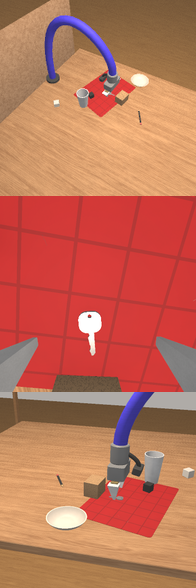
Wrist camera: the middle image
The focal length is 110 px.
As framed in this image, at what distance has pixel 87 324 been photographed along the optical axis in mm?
106

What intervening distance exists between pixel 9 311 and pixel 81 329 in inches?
2.79

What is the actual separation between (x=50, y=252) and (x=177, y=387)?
20.7 cm

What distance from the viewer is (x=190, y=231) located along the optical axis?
3.94 inches

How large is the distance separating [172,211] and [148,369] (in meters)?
0.160

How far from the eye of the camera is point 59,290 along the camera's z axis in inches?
3.91

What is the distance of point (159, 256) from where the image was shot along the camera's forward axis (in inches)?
4.01

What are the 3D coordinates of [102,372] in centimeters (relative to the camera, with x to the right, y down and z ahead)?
(0.4, 8.8, 12.2)

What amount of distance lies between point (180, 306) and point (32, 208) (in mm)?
161

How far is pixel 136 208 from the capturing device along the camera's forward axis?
0.302 feet

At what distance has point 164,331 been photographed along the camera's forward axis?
0.119 metres

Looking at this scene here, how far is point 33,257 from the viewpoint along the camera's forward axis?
0.092m

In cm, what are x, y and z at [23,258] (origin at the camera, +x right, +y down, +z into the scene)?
(-6.6, -3.1, 9.1)

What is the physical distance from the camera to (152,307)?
0.112 m

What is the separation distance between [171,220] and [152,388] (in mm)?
179

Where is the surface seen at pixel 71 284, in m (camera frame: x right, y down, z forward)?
(-0.025, -0.009, 0.099)

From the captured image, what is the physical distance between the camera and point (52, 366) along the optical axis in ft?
0.378
